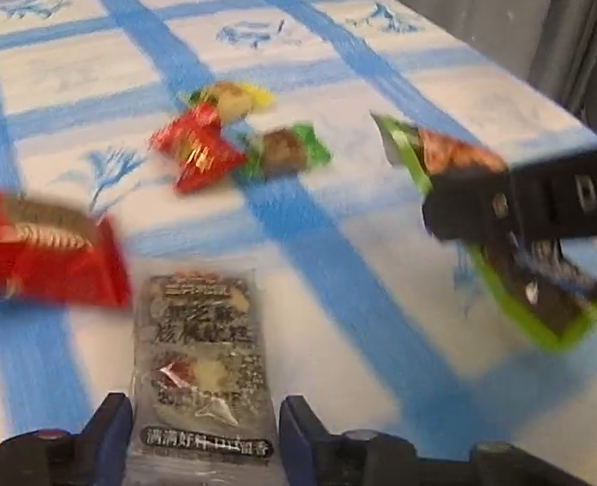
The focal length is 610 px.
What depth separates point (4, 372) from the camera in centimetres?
17.7

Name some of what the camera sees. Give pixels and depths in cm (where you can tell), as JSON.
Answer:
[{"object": "checked tablecloth", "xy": [306, 12], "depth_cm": 42.5}, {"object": "clear nut-bar packet", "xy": [202, 364]}]

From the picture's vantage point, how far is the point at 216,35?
0.378 meters

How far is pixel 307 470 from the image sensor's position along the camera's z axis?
10.3 cm

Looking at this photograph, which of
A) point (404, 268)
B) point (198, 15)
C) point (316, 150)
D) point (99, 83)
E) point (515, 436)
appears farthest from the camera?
point (198, 15)

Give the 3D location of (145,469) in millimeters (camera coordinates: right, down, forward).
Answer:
(-34, 52, 130)

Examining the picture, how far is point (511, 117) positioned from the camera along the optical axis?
35.5cm

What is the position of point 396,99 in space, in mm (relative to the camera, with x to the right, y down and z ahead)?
(59, -83, 348)

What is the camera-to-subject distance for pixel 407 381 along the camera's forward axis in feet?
0.659

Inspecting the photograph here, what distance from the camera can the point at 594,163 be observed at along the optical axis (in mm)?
130

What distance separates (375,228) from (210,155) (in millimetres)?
77

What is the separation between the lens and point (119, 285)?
0.668 ft

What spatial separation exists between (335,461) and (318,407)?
0.290ft

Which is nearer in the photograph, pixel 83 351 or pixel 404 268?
pixel 83 351

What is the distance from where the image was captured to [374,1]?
0.462 meters

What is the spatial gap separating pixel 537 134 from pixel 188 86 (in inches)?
8.12

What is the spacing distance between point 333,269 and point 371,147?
9.3 cm

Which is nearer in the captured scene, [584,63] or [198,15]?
[198,15]
